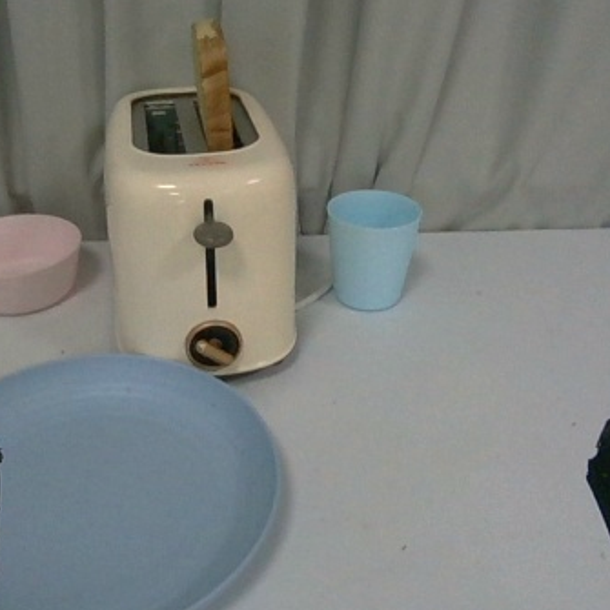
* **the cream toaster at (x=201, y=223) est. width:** 12.7cm
